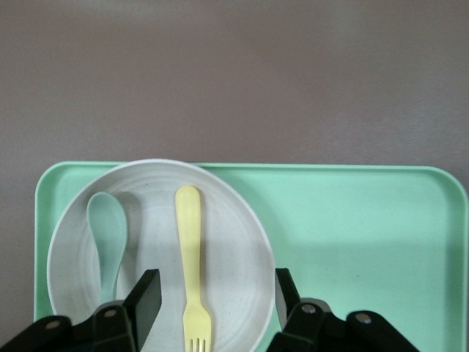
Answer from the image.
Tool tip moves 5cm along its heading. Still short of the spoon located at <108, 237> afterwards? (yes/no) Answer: Yes.
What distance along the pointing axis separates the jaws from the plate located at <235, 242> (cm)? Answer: 8.7cm.
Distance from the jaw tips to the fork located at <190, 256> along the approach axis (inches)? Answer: 3.3in.
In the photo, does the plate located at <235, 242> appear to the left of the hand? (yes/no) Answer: No.
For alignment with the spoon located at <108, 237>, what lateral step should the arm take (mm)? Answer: Left 101mm.
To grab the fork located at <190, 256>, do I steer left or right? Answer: Left.
